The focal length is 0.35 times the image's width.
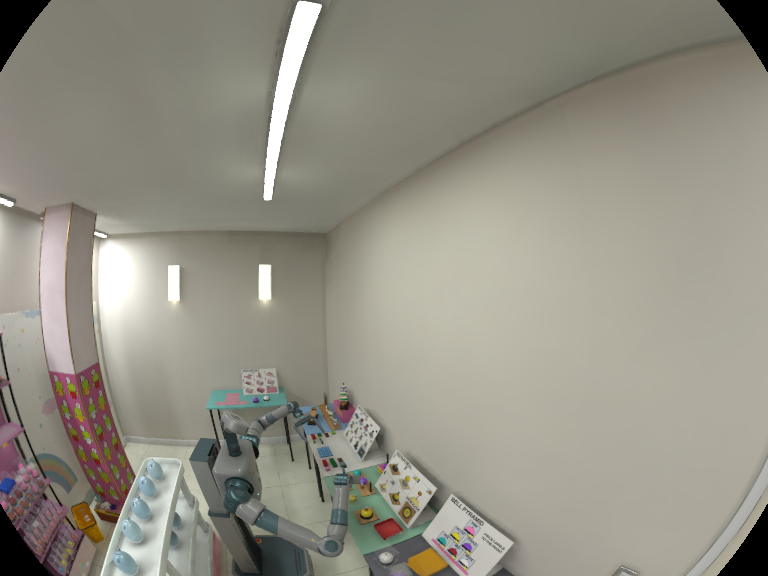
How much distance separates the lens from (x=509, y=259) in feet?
2.73

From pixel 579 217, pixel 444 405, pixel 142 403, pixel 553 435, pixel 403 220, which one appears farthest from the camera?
pixel 142 403

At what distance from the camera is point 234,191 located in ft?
4.85

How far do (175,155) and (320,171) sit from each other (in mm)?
782

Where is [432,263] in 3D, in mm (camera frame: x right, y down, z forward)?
(230, -116, 1242)

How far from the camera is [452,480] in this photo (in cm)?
104.2

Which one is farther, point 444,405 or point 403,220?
point 403,220

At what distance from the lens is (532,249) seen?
0.75 m

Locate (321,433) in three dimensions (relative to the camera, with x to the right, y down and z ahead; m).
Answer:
(-0.530, 1.233, 1.975)

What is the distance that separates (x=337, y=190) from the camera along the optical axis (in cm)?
164.5

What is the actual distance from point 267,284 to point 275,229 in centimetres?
63.3

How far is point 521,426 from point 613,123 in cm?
99.2

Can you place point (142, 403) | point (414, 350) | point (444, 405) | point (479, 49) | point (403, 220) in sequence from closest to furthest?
point (479, 49) < point (444, 405) < point (414, 350) < point (403, 220) < point (142, 403)

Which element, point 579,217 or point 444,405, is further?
point 444,405

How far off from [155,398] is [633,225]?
4.13m

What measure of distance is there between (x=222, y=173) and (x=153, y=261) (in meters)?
2.08

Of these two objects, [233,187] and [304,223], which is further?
[304,223]

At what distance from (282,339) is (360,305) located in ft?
4.61

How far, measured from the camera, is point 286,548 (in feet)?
3.66

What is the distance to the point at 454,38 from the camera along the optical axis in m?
0.43

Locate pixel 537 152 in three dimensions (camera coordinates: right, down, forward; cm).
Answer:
(49.8, -44.0, 68.3)

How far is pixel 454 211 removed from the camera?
108.5cm

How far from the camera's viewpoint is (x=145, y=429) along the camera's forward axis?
207.3 centimetres
